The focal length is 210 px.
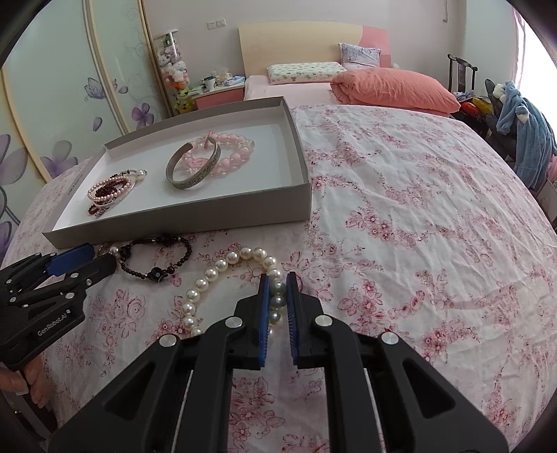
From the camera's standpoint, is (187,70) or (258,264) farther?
(187,70)

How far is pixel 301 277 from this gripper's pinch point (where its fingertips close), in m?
0.014

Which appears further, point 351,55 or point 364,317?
point 351,55

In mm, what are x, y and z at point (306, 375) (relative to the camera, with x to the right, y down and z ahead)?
(15, 79, 93)

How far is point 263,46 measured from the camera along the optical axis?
57.46 inches

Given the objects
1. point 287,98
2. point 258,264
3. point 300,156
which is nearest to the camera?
point 258,264

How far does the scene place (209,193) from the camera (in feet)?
0.624

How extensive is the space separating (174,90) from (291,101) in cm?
132.2

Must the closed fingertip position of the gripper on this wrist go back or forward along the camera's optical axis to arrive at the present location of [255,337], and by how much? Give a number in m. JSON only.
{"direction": "back", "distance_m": 0.059}

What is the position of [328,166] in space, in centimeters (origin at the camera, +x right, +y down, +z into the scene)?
(4.9, -5.8, 20.1)

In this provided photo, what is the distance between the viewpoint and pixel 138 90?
4.183ft

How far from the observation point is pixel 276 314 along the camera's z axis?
0.374 feet

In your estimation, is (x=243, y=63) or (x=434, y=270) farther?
(x=243, y=63)

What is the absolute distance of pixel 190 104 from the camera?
1678 millimetres

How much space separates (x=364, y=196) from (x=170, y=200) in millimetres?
180

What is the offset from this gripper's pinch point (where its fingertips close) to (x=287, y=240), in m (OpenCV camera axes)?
(0.005, -0.027, 0.021)

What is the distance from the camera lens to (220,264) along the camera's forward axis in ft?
0.454

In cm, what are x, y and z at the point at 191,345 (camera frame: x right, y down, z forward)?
(-3.3, 4.5, 6.7)

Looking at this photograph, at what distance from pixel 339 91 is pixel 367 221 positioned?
130.5cm

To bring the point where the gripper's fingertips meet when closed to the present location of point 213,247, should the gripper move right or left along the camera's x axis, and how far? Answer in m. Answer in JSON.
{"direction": "left", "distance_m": 0.049}

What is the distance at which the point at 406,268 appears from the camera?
0.411 feet

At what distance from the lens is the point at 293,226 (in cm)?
15.7

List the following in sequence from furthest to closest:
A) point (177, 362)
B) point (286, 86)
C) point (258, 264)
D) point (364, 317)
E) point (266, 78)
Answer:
point (266, 78) > point (286, 86) > point (258, 264) > point (364, 317) > point (177, 362)

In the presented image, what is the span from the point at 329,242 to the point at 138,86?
2068mm

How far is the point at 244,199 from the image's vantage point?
0.446ft

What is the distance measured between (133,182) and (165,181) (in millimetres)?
58

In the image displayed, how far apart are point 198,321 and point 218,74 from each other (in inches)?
89.22
